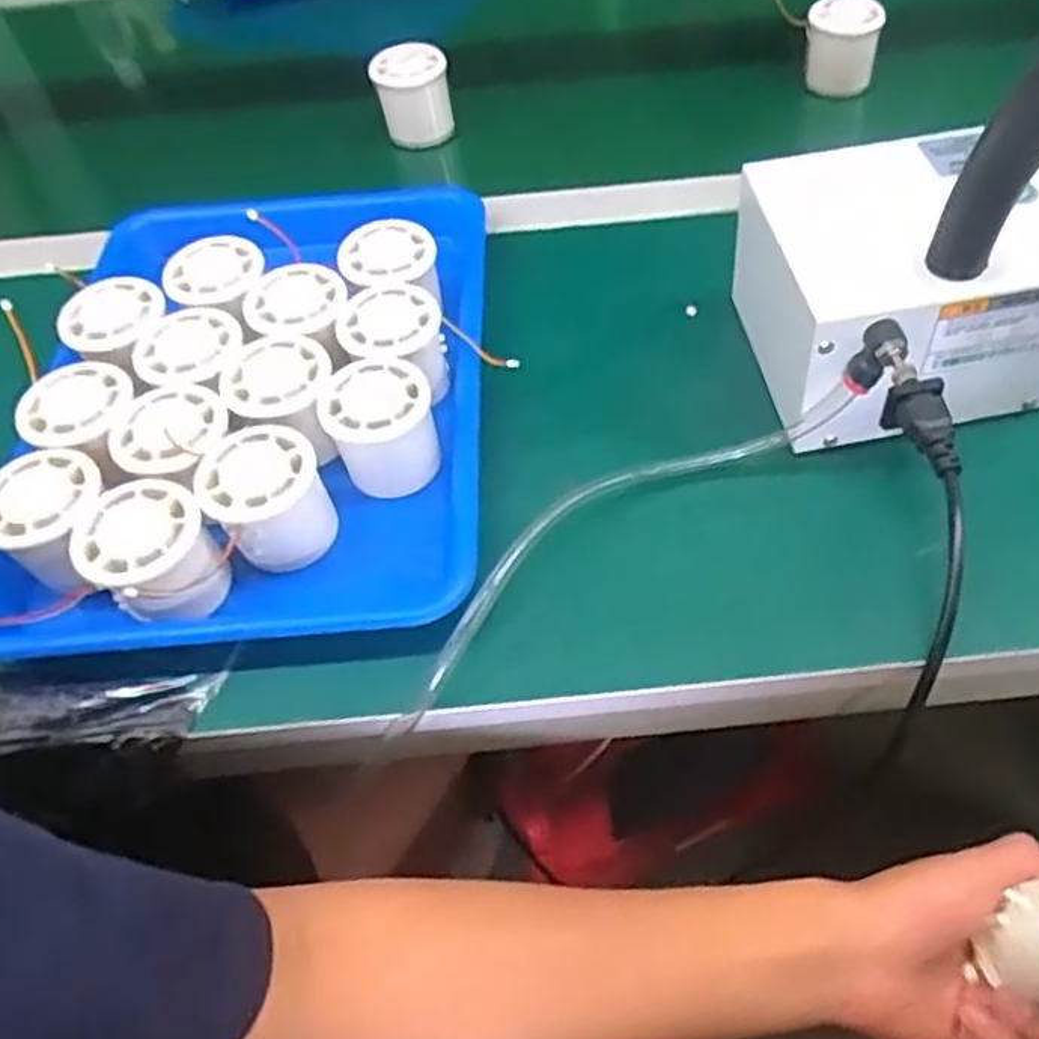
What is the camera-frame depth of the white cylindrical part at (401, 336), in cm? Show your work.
Edge pixels: (432, 295), (432, 402)
Physical span across the line of sight ≈ 6.3 cm
Span in pixels = 402 - 295 = 107 px
Focal length ≈ 900 px
Depth = focal length * physical span / span in pixels = 900 * 6.3 / 107 = 53.0 cm
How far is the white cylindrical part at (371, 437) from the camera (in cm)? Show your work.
Edge pixels: (380, 358), (381, 500)
Physical span across the line of sight ≈ 7.8 cm
Span in pixels = sqrt((381 - 380)^2 + (500 - 358)^2) = 142 px
Depth = focal length * physical span / span in pixels = 900 * 7.8 / 142 = 49.4 cm
